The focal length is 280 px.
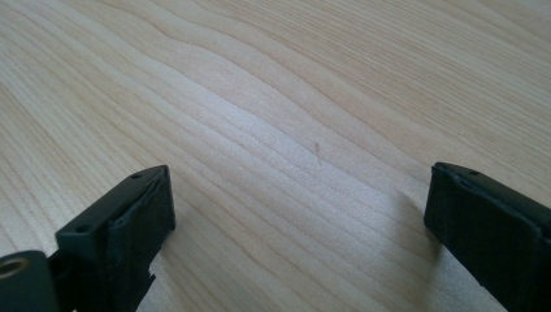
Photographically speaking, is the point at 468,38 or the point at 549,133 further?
the point at 468,38

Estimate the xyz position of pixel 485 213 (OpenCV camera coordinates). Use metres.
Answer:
(0.050, 0.014, 0.067)

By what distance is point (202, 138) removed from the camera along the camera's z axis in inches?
4.50

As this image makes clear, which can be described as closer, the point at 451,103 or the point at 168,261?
the point at 168,261

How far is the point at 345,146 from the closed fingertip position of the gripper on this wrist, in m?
0.023

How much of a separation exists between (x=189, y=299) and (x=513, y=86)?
163 millimetres

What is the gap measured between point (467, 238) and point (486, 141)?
0.063 m

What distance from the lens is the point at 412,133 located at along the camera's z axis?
0.383ft

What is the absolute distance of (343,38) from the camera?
0.468 feet

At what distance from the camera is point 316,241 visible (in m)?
0.096

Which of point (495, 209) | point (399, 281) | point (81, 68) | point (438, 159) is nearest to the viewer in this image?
point (495, 209)

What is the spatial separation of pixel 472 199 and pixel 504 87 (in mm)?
92

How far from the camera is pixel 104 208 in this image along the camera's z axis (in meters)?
0.061

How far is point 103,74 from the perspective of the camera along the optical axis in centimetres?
12.9

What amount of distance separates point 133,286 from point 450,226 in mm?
83

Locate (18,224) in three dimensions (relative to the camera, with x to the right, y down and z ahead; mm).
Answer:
(-89, 23, 97)

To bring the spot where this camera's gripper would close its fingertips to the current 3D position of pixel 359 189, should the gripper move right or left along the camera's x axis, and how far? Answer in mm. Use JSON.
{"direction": "right", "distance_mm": 23}

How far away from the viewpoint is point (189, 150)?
112 mm

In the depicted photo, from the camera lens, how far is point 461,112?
0.401 feet

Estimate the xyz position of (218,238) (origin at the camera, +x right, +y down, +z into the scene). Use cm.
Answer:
(-1.9, 2.8, 9.6)

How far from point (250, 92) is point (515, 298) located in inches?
4.24

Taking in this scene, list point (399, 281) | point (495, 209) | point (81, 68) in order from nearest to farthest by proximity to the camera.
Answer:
point (495, 209) < point (399, 281) < point (81, 68)

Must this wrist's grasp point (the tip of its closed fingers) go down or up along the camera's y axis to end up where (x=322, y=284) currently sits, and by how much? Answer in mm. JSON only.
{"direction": "down", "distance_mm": 33}

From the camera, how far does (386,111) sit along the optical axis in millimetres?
122

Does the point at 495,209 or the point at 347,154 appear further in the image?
the point at 347,154

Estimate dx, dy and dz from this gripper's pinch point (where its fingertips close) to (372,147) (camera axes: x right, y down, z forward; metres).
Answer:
(0.030, -0.012, 0.001)

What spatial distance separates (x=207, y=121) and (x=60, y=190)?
2.35 inches
